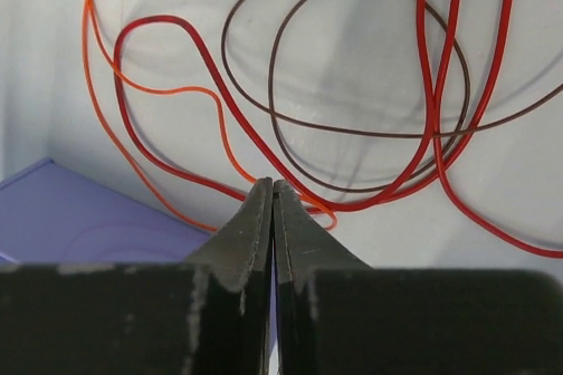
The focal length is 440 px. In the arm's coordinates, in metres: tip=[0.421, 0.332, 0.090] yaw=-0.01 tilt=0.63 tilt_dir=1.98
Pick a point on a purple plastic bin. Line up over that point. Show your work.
Purple plastic bin: pixel (46, 213)
Where the gripper would land: (313, 131)
Offset right in the picture ≈ -0.130 m
Offset up in the picture ≈ -0.043 m
Picture right, in the arm's axes = (cos(yaw), sin(yaw)) = (cos(-0.01), sin(-0.01)) = (1.000, -0.010)
Picture up, in the arm's axes = (-sin(yaw), cos(yaw)) = (0.010, 1.000)
Move = offset right × picture right + offset up × picture up = -0.130 × (1.000, -0.010) + (-0.043) × (0.010, 1.000) = (-0.130, -0.042) m
Target = tip + move = (0.421, 0.332) + (-0.130, -0.042) = (0.291, 0.290) m
Distance to move = √((-0.130)² + (-0.042)²) = 0.137 m
Lined up to begin with (within 0.02 m)? 0.137 ≥ 0.02, so no
